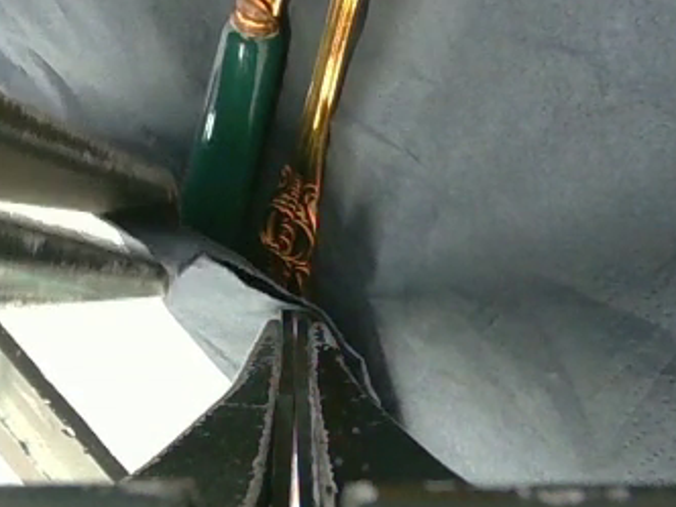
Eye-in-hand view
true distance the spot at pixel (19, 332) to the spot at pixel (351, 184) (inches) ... 9
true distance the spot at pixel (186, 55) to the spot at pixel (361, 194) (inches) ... 2
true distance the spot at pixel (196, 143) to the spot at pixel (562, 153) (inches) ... 3
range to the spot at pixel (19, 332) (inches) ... 13
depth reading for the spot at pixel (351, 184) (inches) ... 6
